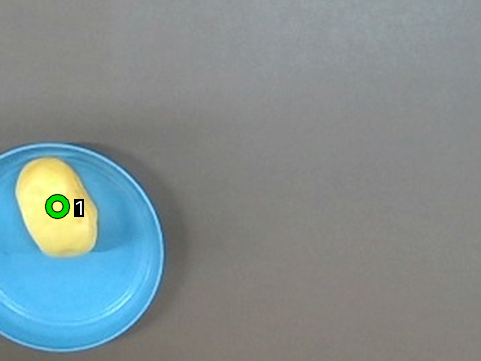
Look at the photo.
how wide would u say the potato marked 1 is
around 6.0 centimetres
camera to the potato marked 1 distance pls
around 55.9 centimetres
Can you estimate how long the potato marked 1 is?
around 9.3 centimetres
